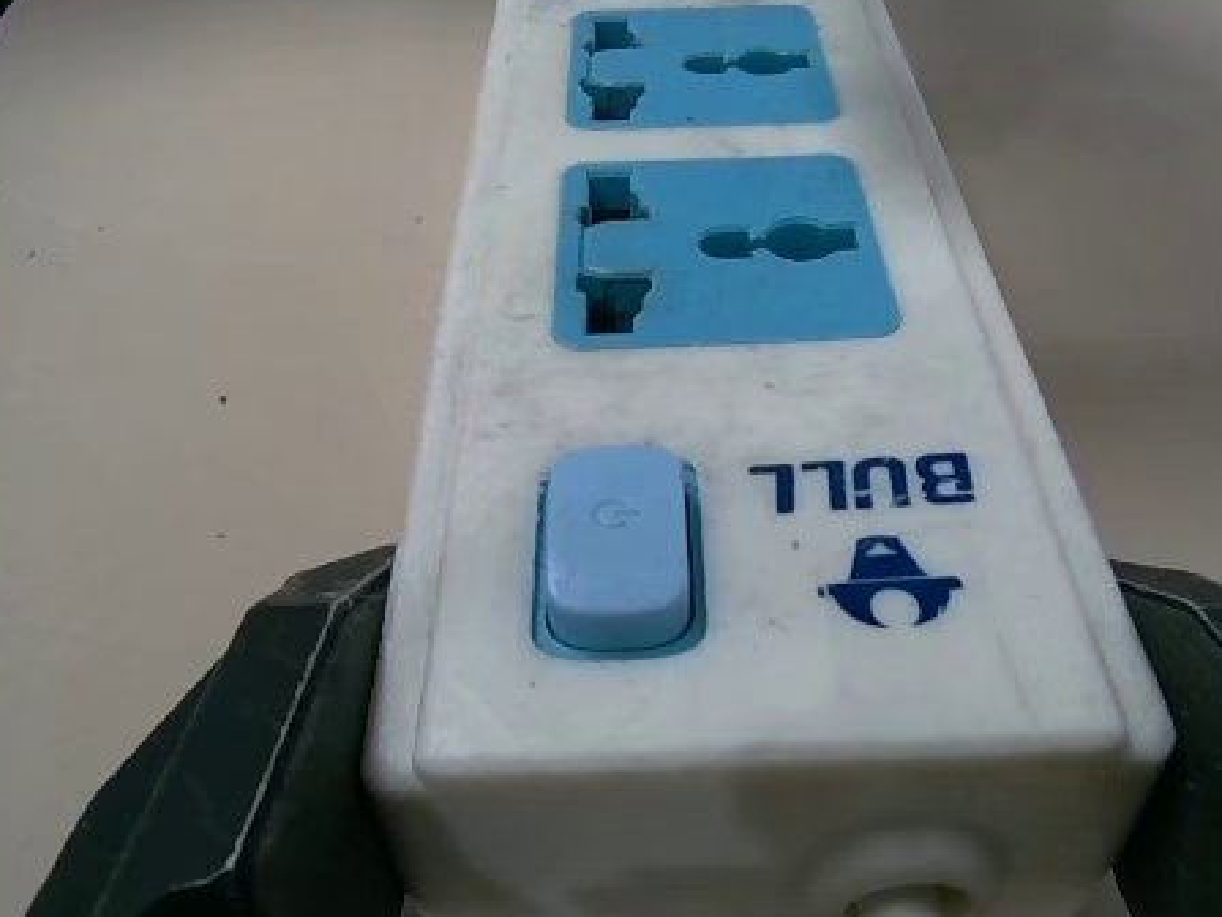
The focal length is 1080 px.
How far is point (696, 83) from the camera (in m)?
0.135
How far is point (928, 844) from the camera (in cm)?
7.5
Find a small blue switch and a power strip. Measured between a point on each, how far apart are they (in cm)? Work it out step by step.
Small blue switch: at (615, 528), depth ~ 7.9 cm
Power strip: at (759, 650), depth ~ 7.6 cm
Offset in the image plane ~ 1.3 cm
Depth offset = 7.9 - 7.6 = 0.3 cm
Distance = sqrt(offset in the image plane**2 + depth offset**2) = sqrt(1.3**2 + 0.3**2) = 1.3 cm
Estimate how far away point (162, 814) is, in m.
0.061
